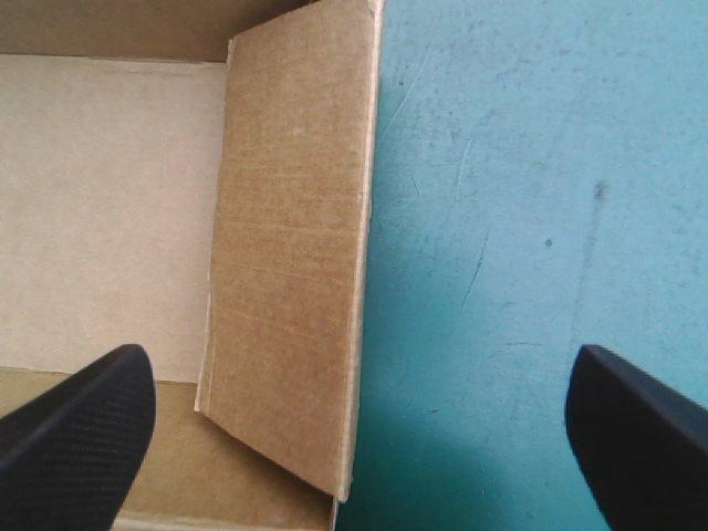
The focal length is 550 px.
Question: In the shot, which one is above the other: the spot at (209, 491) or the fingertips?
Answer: The fingertips.

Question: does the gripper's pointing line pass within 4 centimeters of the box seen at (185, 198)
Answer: Nope.

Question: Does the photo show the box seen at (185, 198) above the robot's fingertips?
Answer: Yep.

